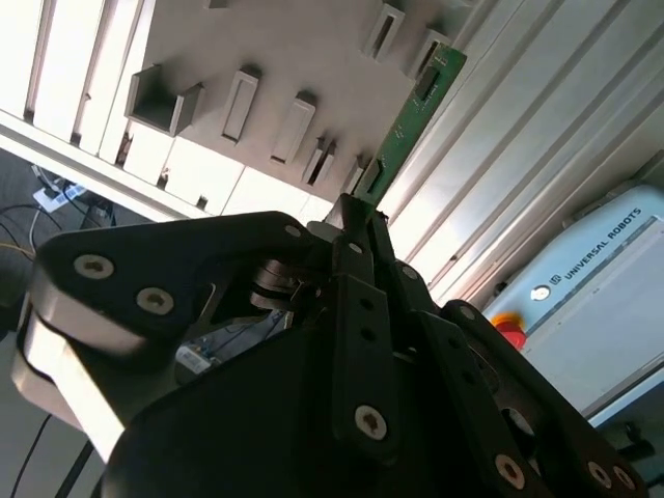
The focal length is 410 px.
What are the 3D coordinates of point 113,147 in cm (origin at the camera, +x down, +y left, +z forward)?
(-8.6, 19.1, 35.9)

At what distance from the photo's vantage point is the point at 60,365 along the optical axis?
0.241 ft

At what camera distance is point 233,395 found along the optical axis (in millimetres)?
67

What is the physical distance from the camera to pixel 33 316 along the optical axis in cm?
7.5

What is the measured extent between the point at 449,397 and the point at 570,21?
32.6 cm

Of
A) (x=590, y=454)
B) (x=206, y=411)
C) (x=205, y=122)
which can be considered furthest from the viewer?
(x=205, y=122)

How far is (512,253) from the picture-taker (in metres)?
0.402

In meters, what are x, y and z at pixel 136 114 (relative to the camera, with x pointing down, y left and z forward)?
(-0.096, 0.142, 0.299)

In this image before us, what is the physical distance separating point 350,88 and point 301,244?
23.9 centimetres

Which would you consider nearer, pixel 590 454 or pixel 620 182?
pixel 590 454

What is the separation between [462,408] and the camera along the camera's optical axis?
0.076m

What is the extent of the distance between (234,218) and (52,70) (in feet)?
1.064

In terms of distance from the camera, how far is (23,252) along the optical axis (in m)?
1.358

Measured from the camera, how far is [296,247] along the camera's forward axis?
0.368 feet

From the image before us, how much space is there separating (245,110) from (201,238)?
0.253m

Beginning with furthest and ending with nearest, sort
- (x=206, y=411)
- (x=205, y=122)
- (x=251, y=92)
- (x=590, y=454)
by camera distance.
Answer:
(x=205, y=122) > (x=251, y=92) > (x=590, y=454) > (x=206, y=411)

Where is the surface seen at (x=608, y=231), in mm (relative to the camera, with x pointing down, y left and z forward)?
(-12, -233, 341)

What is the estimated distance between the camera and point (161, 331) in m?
0.070

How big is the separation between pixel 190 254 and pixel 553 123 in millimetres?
340

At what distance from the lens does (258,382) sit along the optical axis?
0.072 m

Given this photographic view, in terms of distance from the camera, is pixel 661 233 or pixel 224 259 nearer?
pixel 224 259

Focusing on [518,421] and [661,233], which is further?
[661,233]

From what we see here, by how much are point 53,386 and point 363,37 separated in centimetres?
29.5
